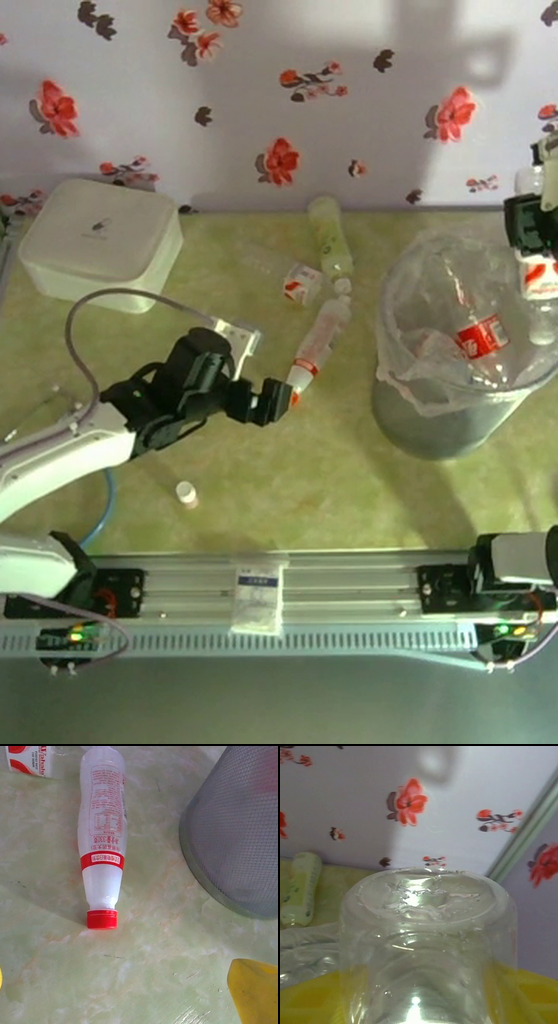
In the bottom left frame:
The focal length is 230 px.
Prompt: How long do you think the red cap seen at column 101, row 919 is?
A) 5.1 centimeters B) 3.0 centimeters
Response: B) 3.0 centimeters

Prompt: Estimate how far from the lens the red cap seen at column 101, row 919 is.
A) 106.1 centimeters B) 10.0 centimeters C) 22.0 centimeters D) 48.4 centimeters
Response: C) 22.0 centimeters

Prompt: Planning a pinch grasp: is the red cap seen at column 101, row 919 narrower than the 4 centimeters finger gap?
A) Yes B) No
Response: A) Yes

